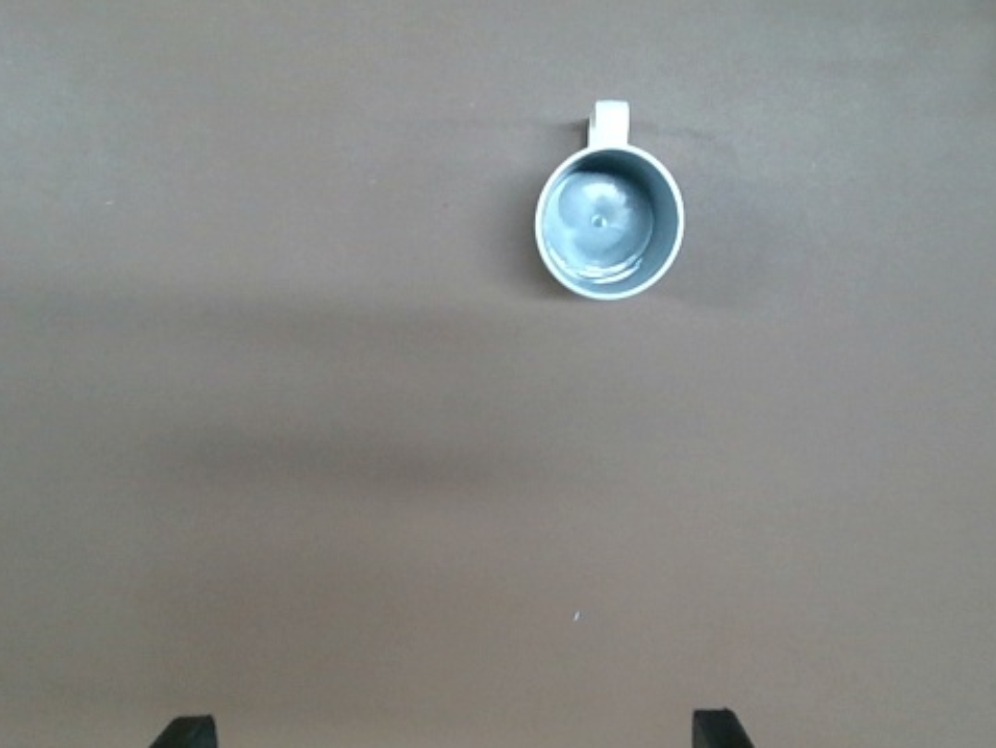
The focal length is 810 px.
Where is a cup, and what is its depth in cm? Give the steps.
Pixel: (611, 219)
Opposite edges: (568, 288), (652, 154)
Apparent span = √((652 − 568)² + (288 − 154)²) = 158 px
Physical span ≈ 9.7 cm
Depth = focal length × physical span / apparent span = 810 × 9.7 / 158 = 49.7 cm
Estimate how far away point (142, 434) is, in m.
0.59
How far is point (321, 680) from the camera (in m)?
0.63
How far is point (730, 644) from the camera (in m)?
0.61
